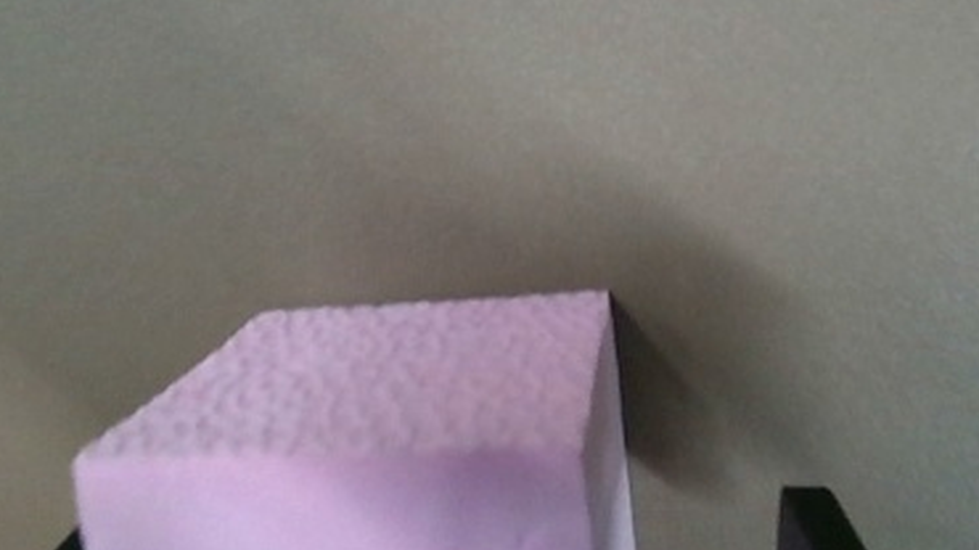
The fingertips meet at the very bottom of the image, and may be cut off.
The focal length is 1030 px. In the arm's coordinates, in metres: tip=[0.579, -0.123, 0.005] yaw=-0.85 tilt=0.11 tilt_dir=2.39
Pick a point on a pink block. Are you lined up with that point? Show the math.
Pink block: at (361, 535)
Spot straight below the gripper: (478, 539)
Offset right in the picture ≈ -0.005 m
Offset up in the picture ≈ 0.024 m
Picture right, in the arm's axes = (cos(yaw), sin(yaw)) = (cos(-0.85), sin(-0.85)) = (0.660, -0.751)
Picture up, in the arm's axes = (-sin(yaw), cos(yaw)) = (0.751, 0.660)
Move = offset right × picture right + offset up × picture up = -0.005 × (0.660, -0.751) + 0.024 × (0.751, 0.660) = (0.015, 0.020) m
Goal = tip + move = (0.579, -0.123) + (0.015, 0.020) = (0.594, -0.103) m
Length of the move = √(0.015² + 0.020²) = 0.025 m
Lined up (within 0.02 m)? 0.025 ≥ 0.02, so no
